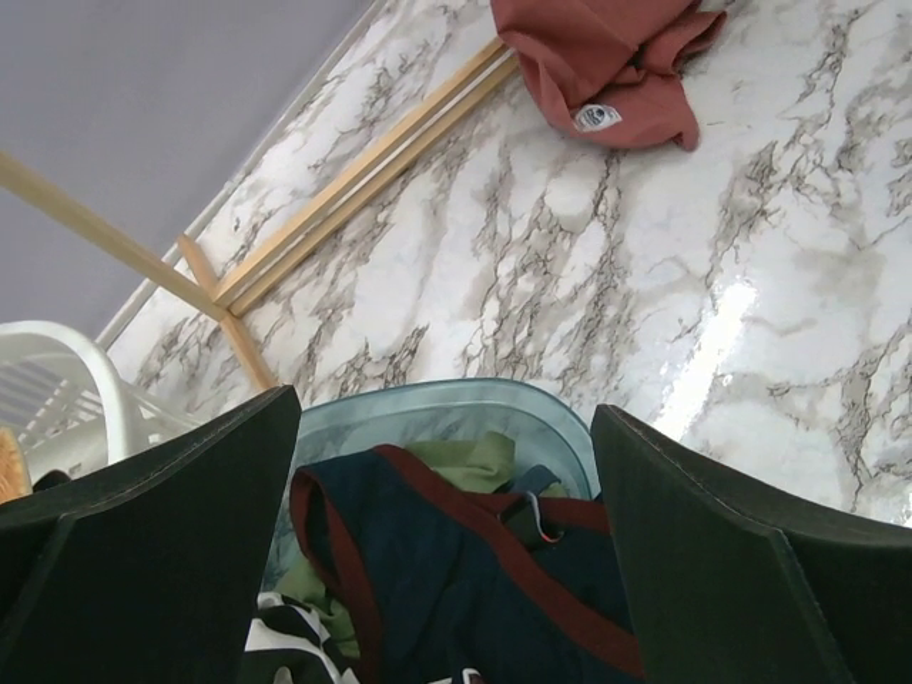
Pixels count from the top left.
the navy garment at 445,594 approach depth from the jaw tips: 15 mm
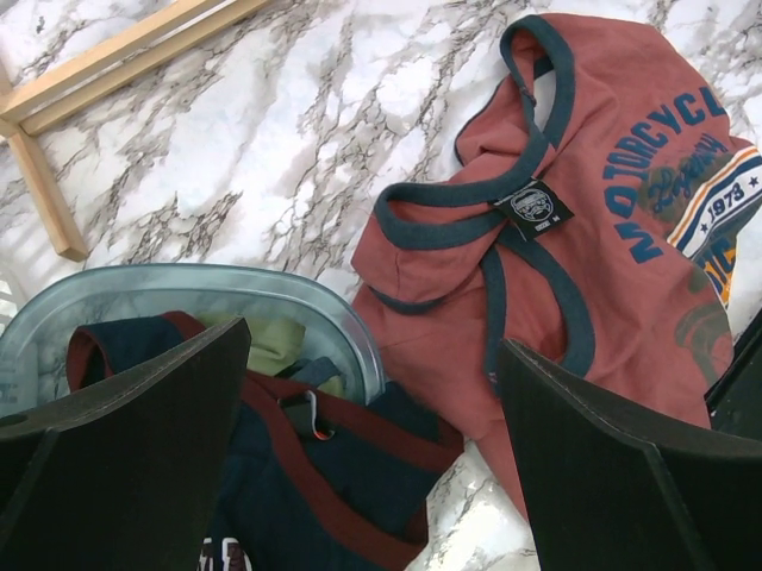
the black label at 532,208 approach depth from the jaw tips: 147 mm
